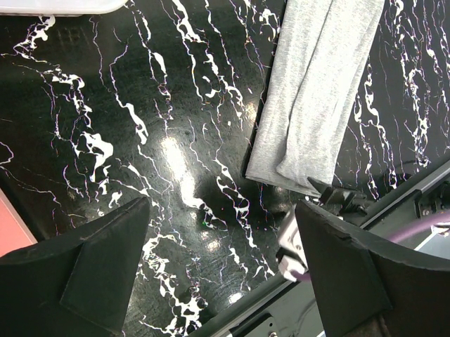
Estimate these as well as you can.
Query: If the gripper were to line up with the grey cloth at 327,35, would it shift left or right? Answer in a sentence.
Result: With the gripper as reference, the grey cloth at 327,35 sits to the right.
